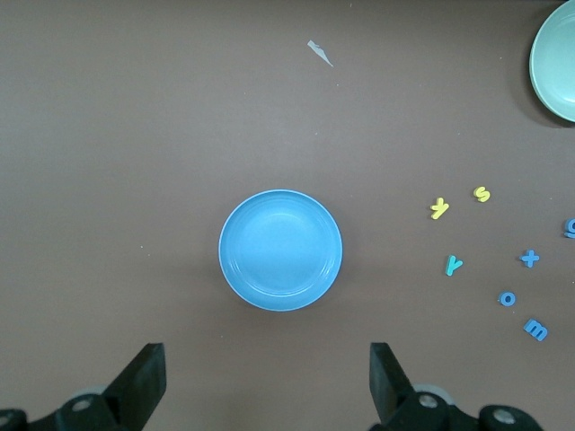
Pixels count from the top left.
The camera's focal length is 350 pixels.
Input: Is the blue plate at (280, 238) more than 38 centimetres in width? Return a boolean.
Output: False
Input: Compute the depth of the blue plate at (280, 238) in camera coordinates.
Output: Approx. 57.3 centimetres
